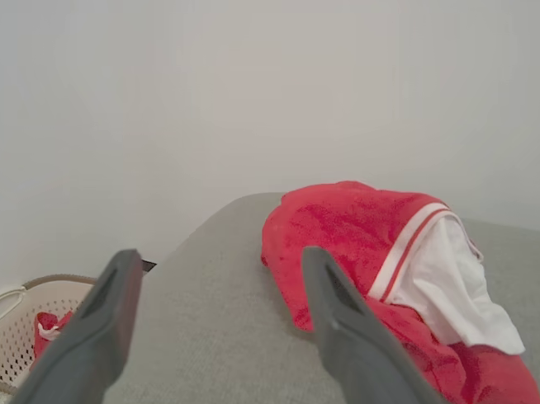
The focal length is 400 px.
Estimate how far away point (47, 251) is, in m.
0.80
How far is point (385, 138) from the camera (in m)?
0.65
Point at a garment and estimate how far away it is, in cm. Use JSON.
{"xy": [362, 238], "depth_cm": 33.2}
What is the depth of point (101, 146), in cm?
85.7
